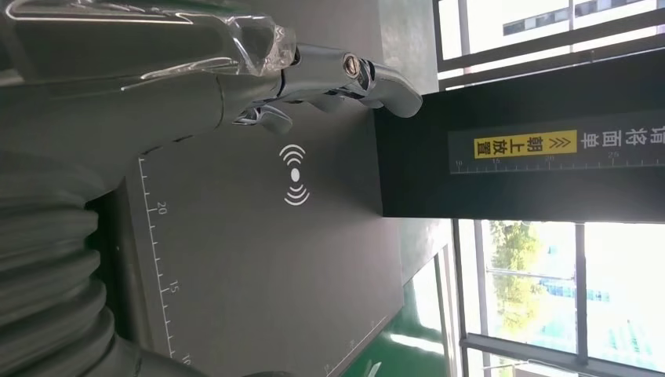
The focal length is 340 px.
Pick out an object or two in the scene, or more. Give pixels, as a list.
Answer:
- plate (259, 267)

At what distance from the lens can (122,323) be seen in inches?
7.02

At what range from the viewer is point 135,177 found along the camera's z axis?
183 mm
